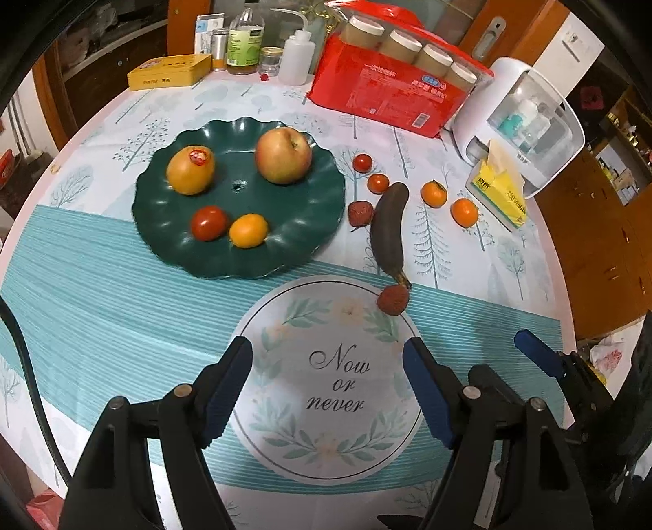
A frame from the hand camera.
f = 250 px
(1) Which way should a wrist camera swing, left or right, to re-center its view from the blackened banana to the yellow tissue pack? Format: JSON
Solution: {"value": "right"}
(2) Suppose wrapping paper unrolled sideways across the frame reached the yellow tissue pack first and the stickered orange fruit @ <191, 170> second. Which edge, left or right, did it start at? Format: JSON
Solution: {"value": "right"}
(3) In image pixel coordinates, with x growing rightward, does the blackened banana have a smaller x value than the apple? Format: JSON
Solution: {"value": "no"}
